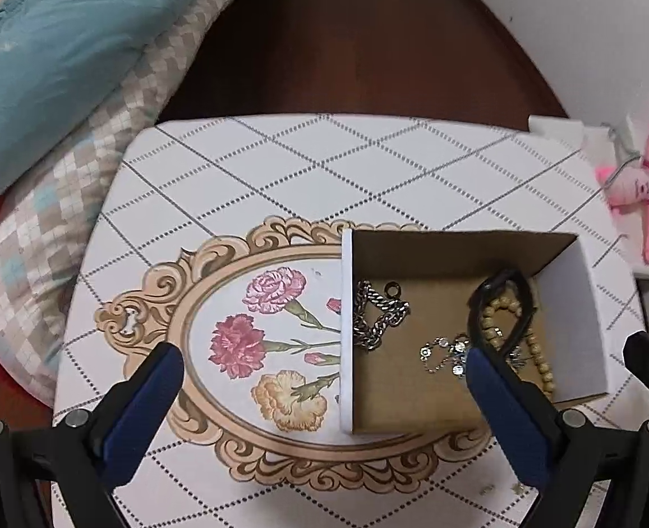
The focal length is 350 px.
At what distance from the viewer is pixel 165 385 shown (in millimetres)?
95

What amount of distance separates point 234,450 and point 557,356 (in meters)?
0.253

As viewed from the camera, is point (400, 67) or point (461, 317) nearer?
point (461, 317)

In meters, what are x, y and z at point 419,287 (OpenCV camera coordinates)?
(0.074, 0.019, 0.261)

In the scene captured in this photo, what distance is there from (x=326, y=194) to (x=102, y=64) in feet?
1.081

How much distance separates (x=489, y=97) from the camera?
1.022 m

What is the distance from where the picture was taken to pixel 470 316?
0.235 meters

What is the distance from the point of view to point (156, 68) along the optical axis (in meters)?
0.415

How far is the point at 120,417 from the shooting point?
69mm

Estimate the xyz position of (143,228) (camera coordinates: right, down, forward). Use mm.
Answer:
(-169, -31, 289)

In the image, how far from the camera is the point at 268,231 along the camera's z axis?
0.285m

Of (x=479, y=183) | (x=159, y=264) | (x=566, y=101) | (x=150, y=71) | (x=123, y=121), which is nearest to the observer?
(x=159, y=264)

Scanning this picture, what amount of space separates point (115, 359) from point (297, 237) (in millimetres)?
186

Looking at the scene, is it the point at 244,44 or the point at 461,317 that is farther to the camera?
the point at 244,44

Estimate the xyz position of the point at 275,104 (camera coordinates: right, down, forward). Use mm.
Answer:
(-154, -496, 985)

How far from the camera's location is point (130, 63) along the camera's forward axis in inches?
14.42

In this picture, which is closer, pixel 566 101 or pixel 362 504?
pixel 362 504

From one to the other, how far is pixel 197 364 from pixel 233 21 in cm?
158.9

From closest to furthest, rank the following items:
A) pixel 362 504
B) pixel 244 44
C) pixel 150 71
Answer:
1. pixel 362 504
2. pixel 150 71
3. pixel 244 44

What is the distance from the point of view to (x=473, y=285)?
0.854 ft

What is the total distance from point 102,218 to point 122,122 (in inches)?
6.17

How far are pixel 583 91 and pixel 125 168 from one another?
3.986 ft

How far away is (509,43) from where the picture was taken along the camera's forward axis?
1.137 metres
